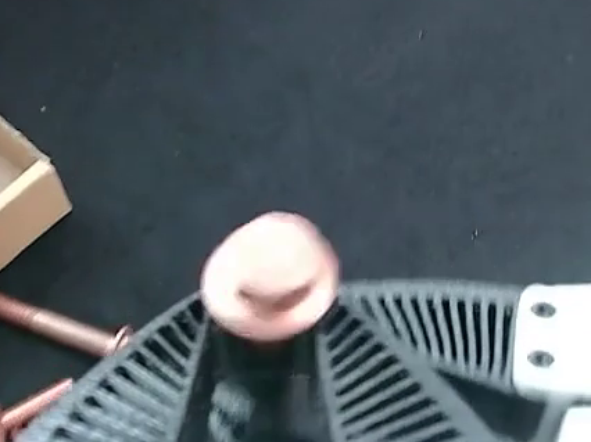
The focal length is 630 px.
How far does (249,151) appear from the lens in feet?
0.927

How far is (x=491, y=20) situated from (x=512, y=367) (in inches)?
9.96

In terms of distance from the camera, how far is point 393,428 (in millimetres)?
86

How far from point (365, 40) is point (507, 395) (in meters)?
0.229

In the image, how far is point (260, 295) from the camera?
9.9 cm

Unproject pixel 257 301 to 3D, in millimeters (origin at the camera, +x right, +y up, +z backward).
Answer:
(-6, -13, -100)

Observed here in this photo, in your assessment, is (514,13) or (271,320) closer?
(271,320)

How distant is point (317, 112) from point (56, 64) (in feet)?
0.387

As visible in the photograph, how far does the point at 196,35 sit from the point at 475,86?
13.7 centimetres

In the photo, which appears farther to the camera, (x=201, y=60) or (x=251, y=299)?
(x=201, y=60)

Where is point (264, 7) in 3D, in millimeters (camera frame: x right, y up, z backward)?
(-15, 104, -307)

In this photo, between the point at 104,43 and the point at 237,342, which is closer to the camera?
the point at 237,342

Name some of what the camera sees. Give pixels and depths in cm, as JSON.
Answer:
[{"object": "loose bolts", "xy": [10, 412], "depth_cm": 22.9}]

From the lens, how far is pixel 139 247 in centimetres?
26.2

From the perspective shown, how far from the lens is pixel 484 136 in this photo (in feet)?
0.986

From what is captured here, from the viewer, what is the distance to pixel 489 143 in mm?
299

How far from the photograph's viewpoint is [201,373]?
107 mm

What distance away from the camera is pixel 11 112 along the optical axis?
27.0 centimetres
